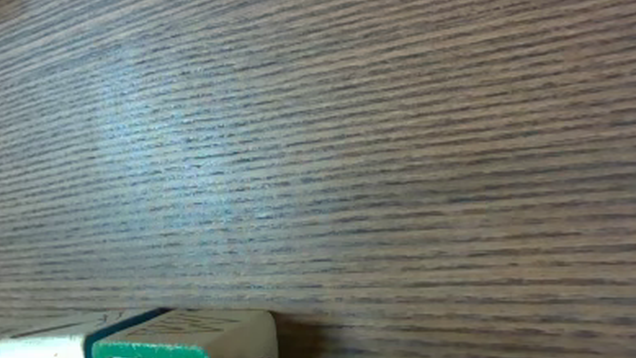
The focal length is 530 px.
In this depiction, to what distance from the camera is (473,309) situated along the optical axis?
0.109 metres

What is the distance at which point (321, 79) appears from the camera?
11.9 cm

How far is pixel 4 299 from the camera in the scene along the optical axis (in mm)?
155

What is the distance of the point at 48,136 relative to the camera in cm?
14.7

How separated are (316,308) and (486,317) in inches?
1.39

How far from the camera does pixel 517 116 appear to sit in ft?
0.347

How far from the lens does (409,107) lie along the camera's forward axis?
0.113 metres

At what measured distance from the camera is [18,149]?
0.151 meters

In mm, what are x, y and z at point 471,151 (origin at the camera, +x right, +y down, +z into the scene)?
(29, -5, 109)

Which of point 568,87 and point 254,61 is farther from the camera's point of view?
point 254,61

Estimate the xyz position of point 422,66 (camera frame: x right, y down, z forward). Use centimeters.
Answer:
(2.0, -2.3, 11.2)

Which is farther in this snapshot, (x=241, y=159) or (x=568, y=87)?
(x=241, y=159)

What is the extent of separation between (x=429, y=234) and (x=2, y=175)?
0.421 feet

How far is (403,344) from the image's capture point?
0.113 metres

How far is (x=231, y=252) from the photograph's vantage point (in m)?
0.127

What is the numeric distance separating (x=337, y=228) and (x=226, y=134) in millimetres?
35

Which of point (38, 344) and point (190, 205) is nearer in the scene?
point (38, 344)

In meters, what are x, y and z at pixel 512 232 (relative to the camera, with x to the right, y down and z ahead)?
(0.037, 0.010, 0.106)

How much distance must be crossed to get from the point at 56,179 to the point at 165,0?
6.0cm

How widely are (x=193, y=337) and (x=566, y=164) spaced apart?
0.253 feet
